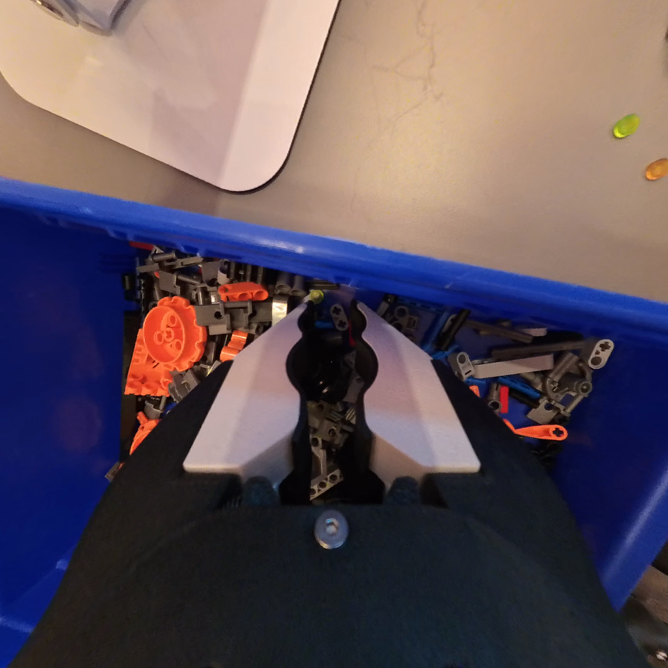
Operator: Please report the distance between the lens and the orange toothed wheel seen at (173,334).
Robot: about 147 mm
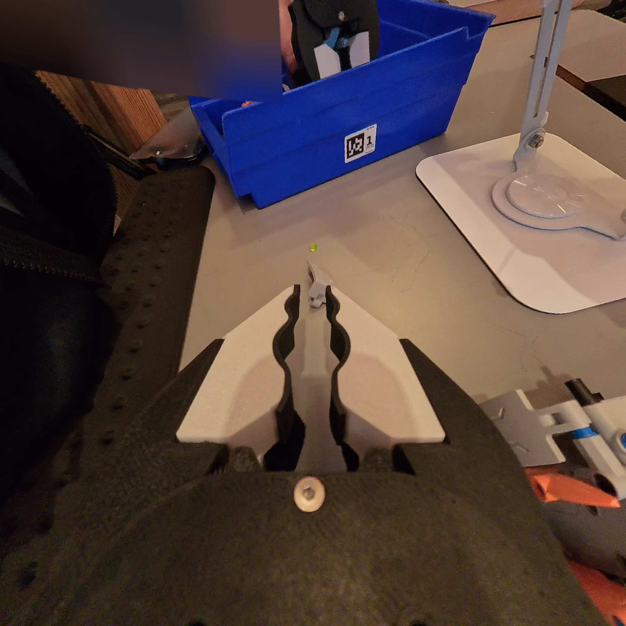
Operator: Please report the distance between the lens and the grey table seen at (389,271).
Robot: about 241 mm
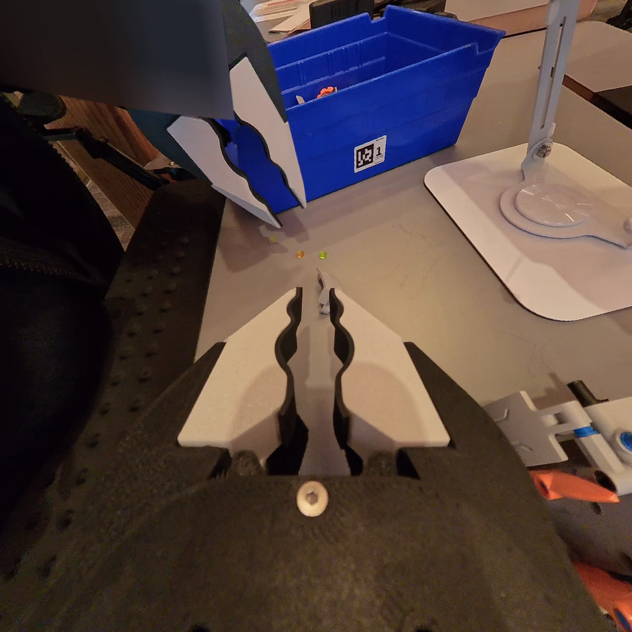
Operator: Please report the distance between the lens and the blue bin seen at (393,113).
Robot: about 276 mm
